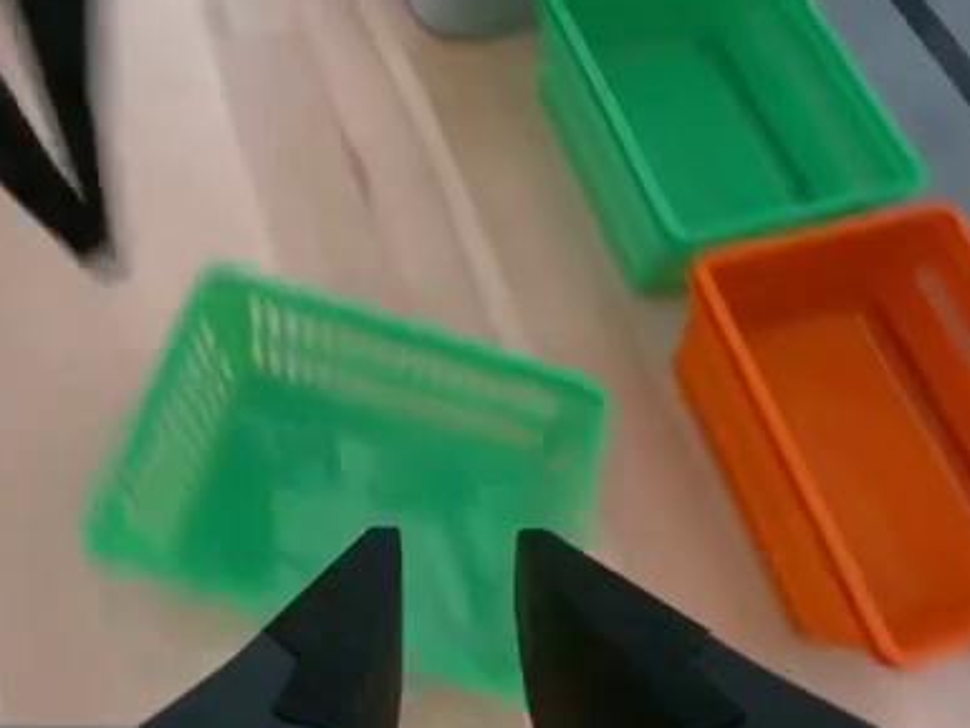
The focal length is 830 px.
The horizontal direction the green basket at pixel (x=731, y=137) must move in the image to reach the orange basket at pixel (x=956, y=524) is right.
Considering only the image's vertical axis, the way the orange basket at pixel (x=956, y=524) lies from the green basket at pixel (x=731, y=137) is down.
